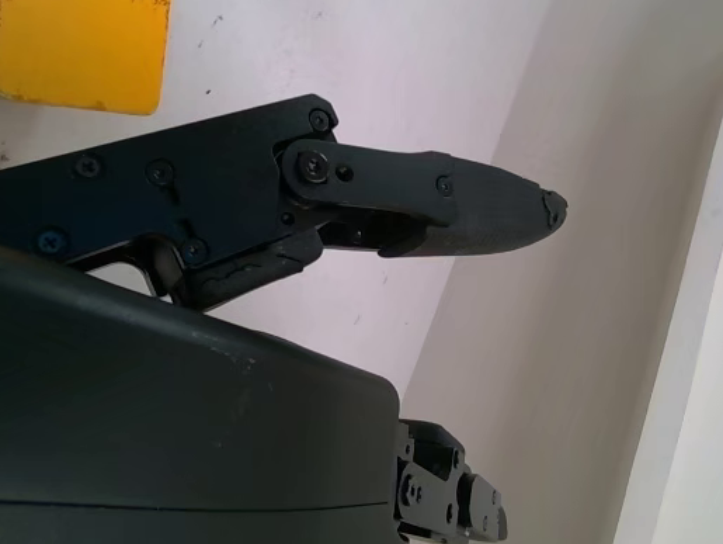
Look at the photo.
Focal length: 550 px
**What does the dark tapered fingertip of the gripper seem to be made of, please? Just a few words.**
Black plastic or rubber

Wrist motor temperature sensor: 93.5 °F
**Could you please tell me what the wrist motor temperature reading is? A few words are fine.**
93.5 °F

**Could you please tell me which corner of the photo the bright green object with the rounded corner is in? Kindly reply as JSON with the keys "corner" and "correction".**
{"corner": "top left", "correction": "The object with the rounded corner is yellow-orange, not green."}

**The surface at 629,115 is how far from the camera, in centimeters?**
around 83.2 centimeters

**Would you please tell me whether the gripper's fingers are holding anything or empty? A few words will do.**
Empty, holding nothing visible

